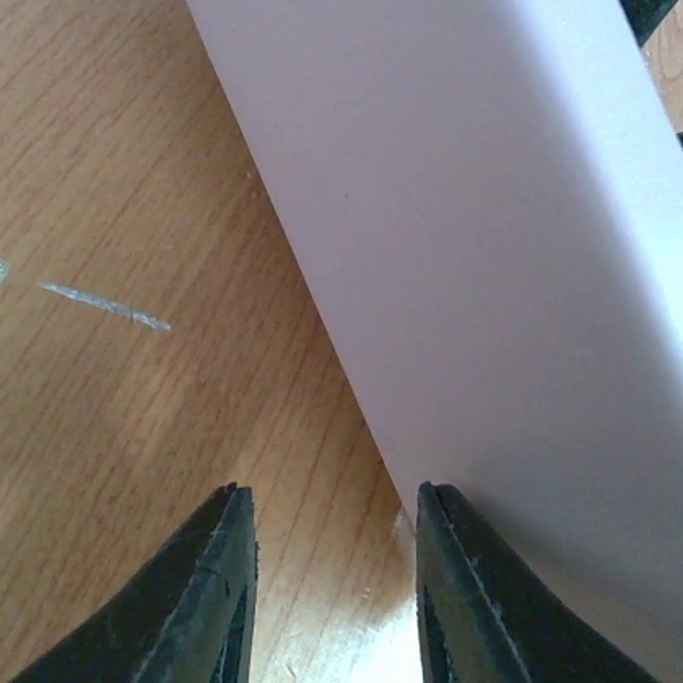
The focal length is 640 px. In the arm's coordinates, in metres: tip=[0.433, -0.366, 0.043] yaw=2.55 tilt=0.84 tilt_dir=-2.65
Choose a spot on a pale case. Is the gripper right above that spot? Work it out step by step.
Pale case: pixel (462, 195)
Spot straight below the gripper: (265, 517)
Gap right in the picture ≈ -0.003 m
Gap up in the picture ≈ 0.038 m
Picture right, in the arm's axes = (cos(yaw), sin(yaw)) = (cos(2.55), sin(2.55)) = (-0.830, 0.558)
Picture up, in the arm's axes = (-sin(yaw), cos(yaw)) = (-0.558, -0.830)
Move = gap right × picture right + gap up × picture up = -0.003 × (-0.830, 0.558) + 0.038 × (-0.558, -0.830) = (-0.019, -0.033) m
Goal = tip + move = (0.433, -0.366) + (-0.019, -0.033) = (0.414, -0.399) m
Distance to move = √((-0.019)² + (-0.033)²) = 0.038 m
Lined up (within 0.02 m)? 0.038 ≥ 0.02, so no
